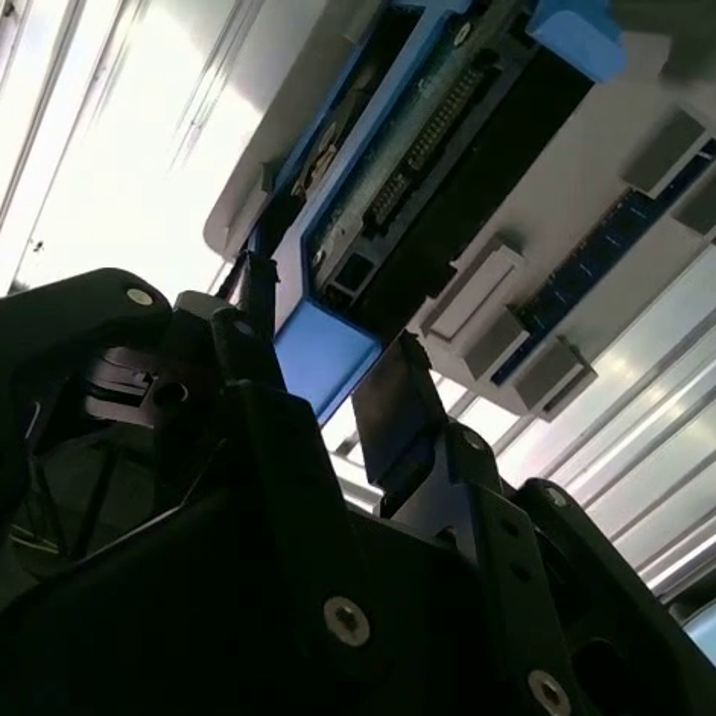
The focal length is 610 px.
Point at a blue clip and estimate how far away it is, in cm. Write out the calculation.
Location: (579, 29)
Opposite edges: (537, 41), (619, 41)
Size in the image = 619 - 537 = 82 px
Real size ≈ 1.3 cm
Depth = focal length * real size / size in the image = 610 * 1.3 / 82 = 9.7 cm
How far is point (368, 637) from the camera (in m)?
0.063
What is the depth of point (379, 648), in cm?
6.2
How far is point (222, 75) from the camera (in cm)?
25.3
